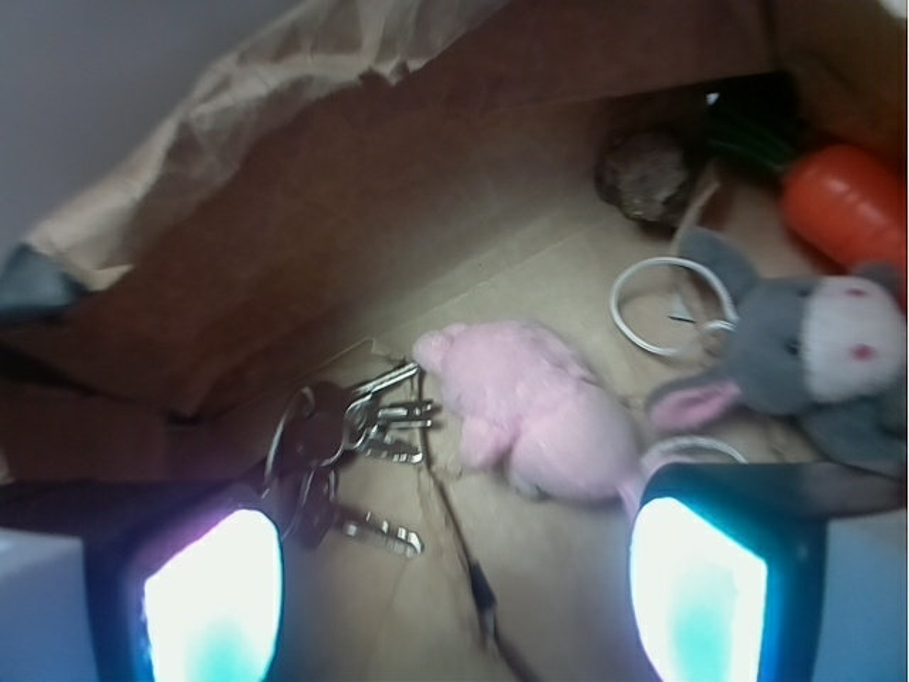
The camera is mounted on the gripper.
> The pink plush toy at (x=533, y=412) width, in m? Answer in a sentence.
The real width of the pink plush toy at (x=533, y=412) is roughly 0.045 m.
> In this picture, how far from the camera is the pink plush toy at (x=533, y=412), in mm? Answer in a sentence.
Seen from the camera, the pink plush toy at (x=533, y=412) lies at a depth of 130 mm.
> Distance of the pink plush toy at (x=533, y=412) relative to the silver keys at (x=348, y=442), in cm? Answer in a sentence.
The actual distance between the silver keys at (x=348, y=442) and the pink plush toy at (x=533, y=412) is close to 7.3 cm.
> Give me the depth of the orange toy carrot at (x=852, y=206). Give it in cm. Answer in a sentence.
In camera coordinates, the orange toy carrot at (x=852, y=206) has a depth of 11.8 cm.
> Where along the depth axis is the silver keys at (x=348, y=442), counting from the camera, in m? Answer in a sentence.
The distance from the camera to the silver keys at (x=348, y=442) is 0.171 m.
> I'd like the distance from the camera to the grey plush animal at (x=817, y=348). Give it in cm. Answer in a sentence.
From where the picture was taken, the grey plush animal at (x=817, y=348) is about 10.4 cm away.
